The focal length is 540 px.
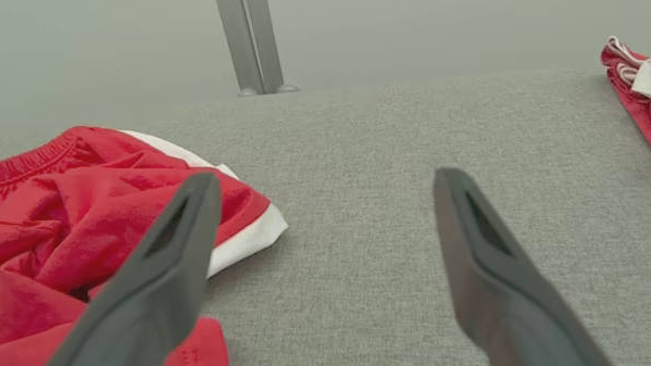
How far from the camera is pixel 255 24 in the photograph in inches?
31.15

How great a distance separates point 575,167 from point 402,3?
1.626ft

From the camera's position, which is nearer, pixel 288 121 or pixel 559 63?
pixel 288 121

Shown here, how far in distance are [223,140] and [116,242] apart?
0.554 feet

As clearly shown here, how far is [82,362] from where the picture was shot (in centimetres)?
6.6

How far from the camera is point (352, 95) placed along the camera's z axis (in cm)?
47.2

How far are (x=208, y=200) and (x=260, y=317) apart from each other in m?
0.17

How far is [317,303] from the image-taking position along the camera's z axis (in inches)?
10.37

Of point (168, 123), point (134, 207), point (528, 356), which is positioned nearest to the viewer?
point (528, 356)

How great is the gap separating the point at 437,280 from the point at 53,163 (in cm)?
27.2

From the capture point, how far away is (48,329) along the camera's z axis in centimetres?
23.1

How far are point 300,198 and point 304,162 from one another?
0.04 metres

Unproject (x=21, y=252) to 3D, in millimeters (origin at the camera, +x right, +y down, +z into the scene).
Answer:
(-146, 34, 254)

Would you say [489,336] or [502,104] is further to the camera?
[502,104]

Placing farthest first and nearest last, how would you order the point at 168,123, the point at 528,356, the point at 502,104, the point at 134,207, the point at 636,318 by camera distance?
the point at 168,123, the point at 502,104, the point at 134,207, the point at 636,318, the point at 528,356

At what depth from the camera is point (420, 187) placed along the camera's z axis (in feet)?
1.07

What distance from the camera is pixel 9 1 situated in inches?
31.21

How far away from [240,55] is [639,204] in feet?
2.12

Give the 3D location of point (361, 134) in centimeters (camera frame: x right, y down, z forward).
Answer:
(2.6, -3.5, 39.2)

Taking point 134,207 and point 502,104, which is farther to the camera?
point 502,104

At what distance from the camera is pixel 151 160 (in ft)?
1.06

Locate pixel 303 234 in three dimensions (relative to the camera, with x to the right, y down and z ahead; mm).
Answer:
(-12, 29, 304)

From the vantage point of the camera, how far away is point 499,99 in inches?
16.46
